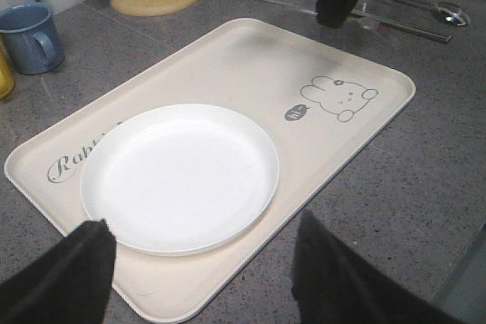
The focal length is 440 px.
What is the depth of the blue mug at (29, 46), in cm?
55.8
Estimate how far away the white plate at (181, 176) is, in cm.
41.3
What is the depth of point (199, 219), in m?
0.387
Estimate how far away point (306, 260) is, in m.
0.112
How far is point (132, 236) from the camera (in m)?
0.379
